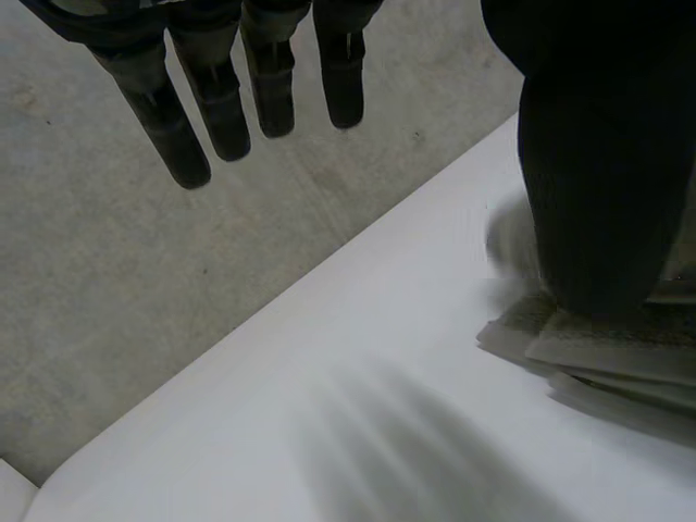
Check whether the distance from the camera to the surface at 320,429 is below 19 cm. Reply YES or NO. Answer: NO
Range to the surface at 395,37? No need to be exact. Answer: 71 cm
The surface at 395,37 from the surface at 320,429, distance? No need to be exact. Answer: 64 cm
